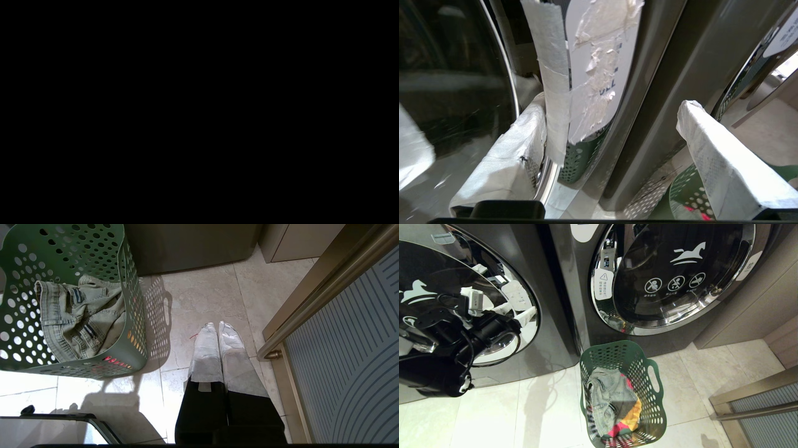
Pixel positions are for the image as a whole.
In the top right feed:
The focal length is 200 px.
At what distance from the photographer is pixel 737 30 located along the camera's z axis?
21.4 cm

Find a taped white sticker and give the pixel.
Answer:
[599,62]

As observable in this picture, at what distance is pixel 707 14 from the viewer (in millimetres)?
186
